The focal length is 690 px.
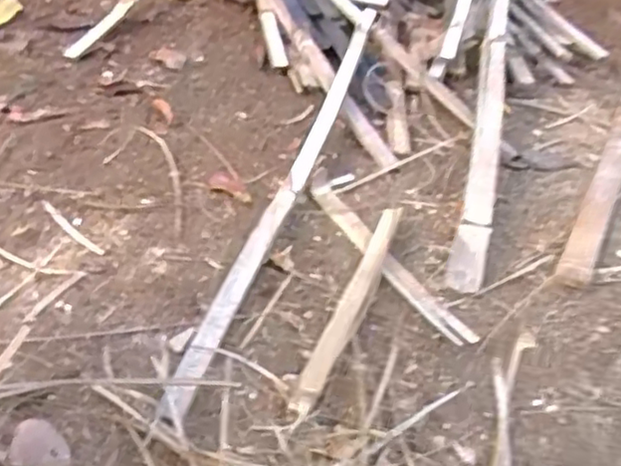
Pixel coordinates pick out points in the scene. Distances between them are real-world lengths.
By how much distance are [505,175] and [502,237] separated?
0.167 metres

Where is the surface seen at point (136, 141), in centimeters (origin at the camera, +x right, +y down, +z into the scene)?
(-25.3, -13.3, 100.3)

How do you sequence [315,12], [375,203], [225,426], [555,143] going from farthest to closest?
[315,12], [555,143], [375,203], [225,426]

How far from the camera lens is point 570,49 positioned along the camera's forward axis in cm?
133.6

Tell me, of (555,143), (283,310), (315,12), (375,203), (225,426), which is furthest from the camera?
(315,12)

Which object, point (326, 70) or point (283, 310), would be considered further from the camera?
point (326, 70)

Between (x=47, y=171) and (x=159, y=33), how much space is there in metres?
0.479

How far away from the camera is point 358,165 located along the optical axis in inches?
39.42

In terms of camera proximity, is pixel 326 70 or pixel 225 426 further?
pixel 326 70

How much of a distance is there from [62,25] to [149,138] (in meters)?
0.416

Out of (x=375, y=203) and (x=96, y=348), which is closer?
(x=96, y=348)

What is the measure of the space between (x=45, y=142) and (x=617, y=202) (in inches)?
32.44

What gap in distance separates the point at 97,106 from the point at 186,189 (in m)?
0.255

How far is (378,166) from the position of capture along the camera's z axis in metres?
0.998

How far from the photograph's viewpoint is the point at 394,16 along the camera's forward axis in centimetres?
130.0

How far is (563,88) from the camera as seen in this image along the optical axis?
1.245m

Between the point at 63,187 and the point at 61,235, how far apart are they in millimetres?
94

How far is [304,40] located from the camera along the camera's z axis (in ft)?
4.009

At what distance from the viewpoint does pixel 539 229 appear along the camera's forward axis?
92.9 centimetres

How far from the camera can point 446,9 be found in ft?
4.317

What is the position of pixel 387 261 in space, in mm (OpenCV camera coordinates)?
(94, 35, 838)

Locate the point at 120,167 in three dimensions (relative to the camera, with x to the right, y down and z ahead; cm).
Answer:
(-26.2, -9.0, 95.0)

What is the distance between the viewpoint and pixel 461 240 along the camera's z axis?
857 mm
